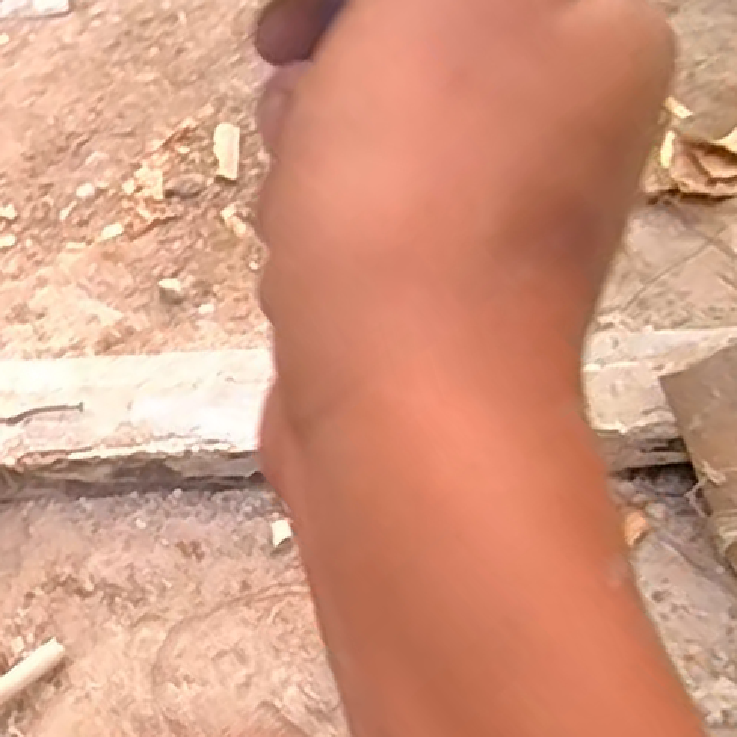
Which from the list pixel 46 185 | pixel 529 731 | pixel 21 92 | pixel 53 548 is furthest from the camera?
pixel 21 92

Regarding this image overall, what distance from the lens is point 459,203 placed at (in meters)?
0.134

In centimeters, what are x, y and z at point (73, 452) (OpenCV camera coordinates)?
(-22.2, 6.3, 71.3)

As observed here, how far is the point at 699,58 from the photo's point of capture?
1.144 meters

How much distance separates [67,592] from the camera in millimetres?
692

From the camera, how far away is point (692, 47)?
3.850ft

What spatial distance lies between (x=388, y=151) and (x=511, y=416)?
0.127ft

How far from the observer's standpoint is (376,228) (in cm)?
13.3

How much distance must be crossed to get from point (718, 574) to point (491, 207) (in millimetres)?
656

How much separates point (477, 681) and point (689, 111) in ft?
3.452

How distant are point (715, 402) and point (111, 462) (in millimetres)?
431

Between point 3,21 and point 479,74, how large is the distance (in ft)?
4.438

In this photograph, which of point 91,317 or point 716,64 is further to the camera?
point 716,64

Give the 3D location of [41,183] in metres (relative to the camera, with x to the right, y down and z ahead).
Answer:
(-0.364, -0.206, 1.068)

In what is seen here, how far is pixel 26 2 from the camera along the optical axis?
4.337 feet

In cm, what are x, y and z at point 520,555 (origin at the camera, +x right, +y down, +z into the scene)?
(1.9, 2.3, 12.4)

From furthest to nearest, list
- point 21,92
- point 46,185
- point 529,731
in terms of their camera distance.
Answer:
point 21,92
point 46,185
point 529,731

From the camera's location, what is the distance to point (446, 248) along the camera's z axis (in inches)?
5.27

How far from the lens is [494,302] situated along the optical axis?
13.7 cm

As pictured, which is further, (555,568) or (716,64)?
(716,64)

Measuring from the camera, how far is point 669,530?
746 millimetres

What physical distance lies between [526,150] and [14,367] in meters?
0.711
